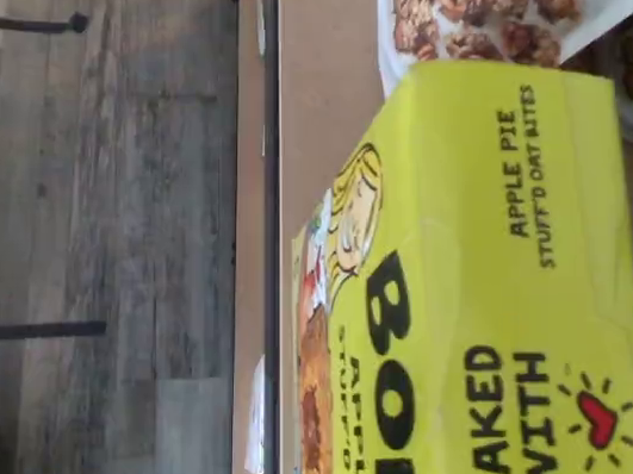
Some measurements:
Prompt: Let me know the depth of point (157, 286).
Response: Depth: 1013 millimeters.

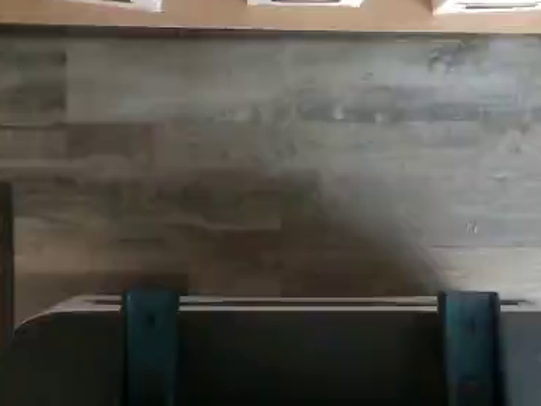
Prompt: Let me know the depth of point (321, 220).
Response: Depth: 1003 millimeters.

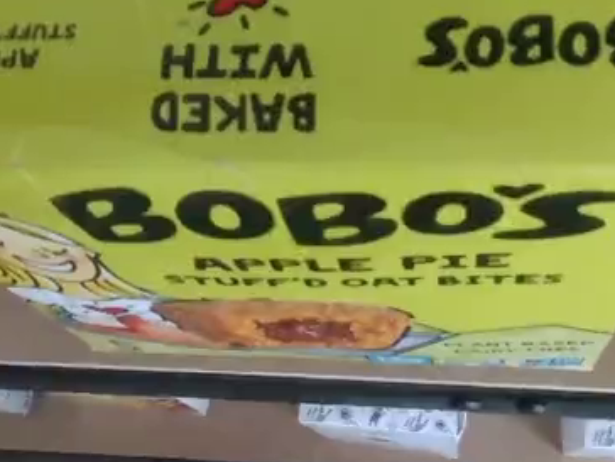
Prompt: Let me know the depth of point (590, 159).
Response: Depth: 165 millimeters.

